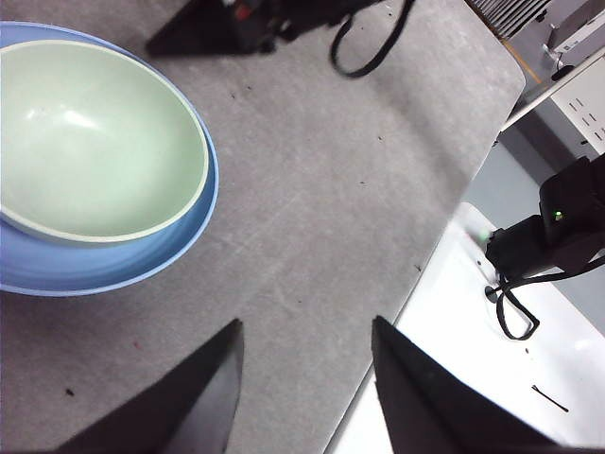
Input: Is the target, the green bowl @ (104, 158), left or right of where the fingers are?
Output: Left
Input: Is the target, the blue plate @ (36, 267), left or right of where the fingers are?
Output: Left
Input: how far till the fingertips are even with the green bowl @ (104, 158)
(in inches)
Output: 7.6 inches
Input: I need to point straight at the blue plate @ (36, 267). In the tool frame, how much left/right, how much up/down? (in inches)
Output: 5.8 inches to the left, 1.2 inches down
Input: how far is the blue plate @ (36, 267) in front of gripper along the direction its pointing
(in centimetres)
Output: 10.5 centimetres
